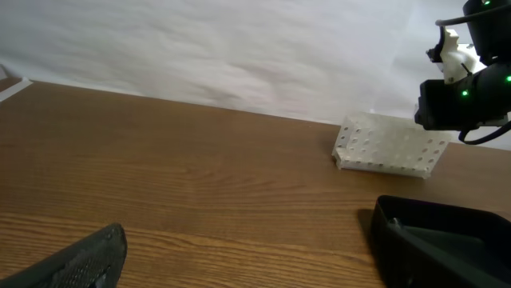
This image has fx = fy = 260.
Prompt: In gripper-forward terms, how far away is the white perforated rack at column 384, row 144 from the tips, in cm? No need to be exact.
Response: around 35cm

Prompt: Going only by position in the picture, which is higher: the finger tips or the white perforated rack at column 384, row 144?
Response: the white perforated rack at column 384, row 144

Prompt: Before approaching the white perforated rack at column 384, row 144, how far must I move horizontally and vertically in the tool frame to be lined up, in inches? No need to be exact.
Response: right: 9in, down: 5in

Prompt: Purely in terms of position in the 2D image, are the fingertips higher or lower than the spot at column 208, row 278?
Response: higher

